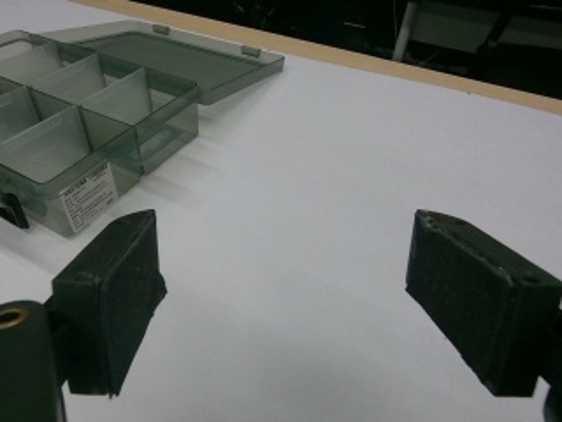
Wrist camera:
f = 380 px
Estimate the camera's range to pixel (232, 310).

Approximately 183 mm.

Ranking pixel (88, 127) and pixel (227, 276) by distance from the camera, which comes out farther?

Pixel (88, 127).

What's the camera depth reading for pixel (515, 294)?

Approximately 67 mm.

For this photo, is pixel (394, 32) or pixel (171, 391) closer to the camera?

Pixel (171, 391).

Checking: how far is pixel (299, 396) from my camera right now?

Approximately 158 mm.

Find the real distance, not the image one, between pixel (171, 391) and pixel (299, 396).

Approximately 53 mm.

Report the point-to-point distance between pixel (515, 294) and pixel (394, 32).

Approximately 1878 mm.

